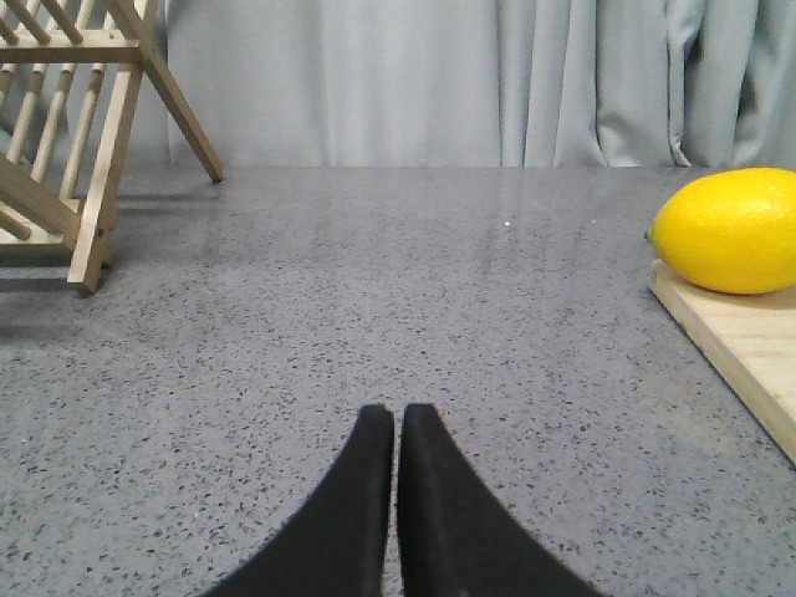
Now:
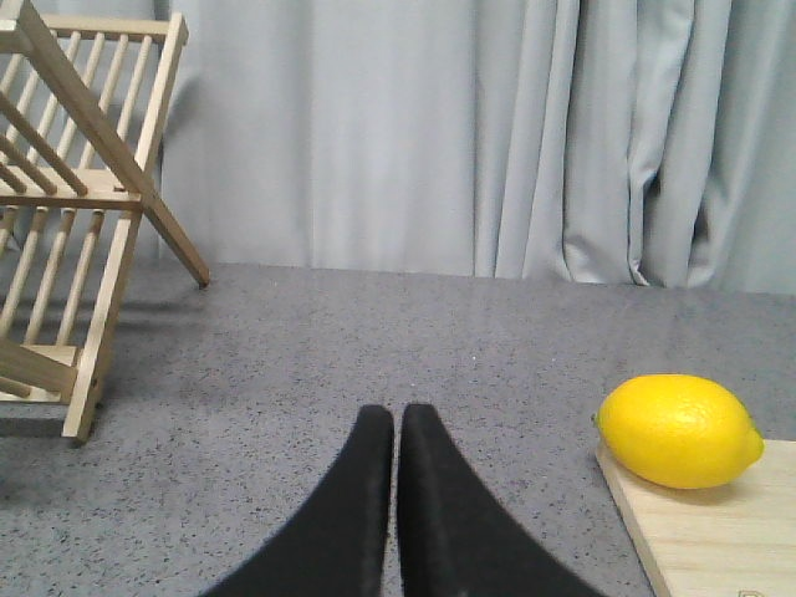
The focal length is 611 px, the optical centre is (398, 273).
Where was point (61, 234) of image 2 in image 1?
[59, 93]
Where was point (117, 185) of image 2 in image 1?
[114, 33]
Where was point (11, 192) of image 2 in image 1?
[3, 44]
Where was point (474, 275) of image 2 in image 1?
[502, 166]
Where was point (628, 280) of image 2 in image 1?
[669, 161]
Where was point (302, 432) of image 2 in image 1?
[326, 280]
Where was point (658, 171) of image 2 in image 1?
[700, 27]
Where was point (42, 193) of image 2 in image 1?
[35, 43]
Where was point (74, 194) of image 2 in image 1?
[68, 43]
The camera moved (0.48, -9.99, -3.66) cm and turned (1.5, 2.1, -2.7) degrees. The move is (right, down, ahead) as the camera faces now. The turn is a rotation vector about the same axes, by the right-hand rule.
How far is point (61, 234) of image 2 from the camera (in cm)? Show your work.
In image 1: (59, 93)
Lens distortion: small
Without the rotation = (59, 93) rotated by (-1.5, -2.1, 2.7) degrees = (41, 90)
Parallax in y = 90 - 234 = -144 px
Pixels from centre = 90 - 273 = -183 px
Depth = (focal length · move down - pixels from centre · move ahead) / parallax = (611 · (-9.99) - (-183) · (-3.66)) / (-144) = (-6103.89 - 669.78) / (-144) = -6773.67 / (-144) = 47.0 cm
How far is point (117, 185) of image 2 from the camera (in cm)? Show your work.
In image 1: (114, 33)
Lens distortion: small
Without the rotation = (114, 33) rotated by (-1.5, -2.1, 2.7) degrees = (101, 34)
Parallax in y = 34 - 185 = -151 px
Pixels from centre = 34 - 273 = -239 px
Depth = (focal length · move down - pixels from centre · move ahead) / parallax = (611 · (-9.99) - (-239) · (-3.66)) / (-151) = (-6103.89 - 874.74) / (-151) = -6978.63 / (-151) = 46.2 cm
